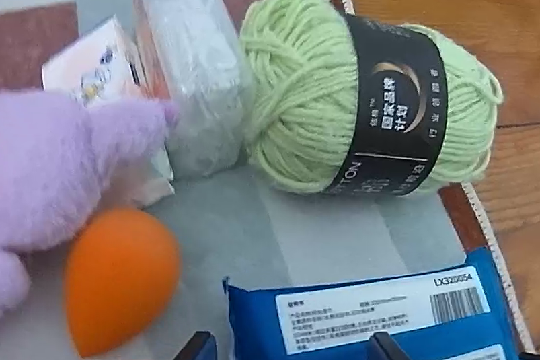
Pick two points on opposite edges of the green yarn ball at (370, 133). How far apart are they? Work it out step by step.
Actual size: about 7.1 cm
Opposite edges: (369, 195), (372, 20)
Size in the image = sqrt((372 - 369)^2 + (195 - 20)^2) = 175 px
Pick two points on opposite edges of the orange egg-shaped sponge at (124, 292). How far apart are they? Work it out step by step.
Actual size: about 3.9 cm
Opposite edges: (70, 245), (156, 320)
Size in the image = sqrt((156 - 70)^2 + (320 - 245)^2) = 114 px
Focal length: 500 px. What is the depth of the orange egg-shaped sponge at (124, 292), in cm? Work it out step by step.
Distance from the camera = focal length * actual size / size in the image = 500 * 3.9 / 114 = 17.1 cm
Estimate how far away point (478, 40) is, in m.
0.355
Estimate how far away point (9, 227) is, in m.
0.140
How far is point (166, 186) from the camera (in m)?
0.187
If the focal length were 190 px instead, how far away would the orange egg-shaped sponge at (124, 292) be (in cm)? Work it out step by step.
Distance from the camera = focal length * actual size / size in the image = 190 * 3.9 / 114 = 6.5 cm
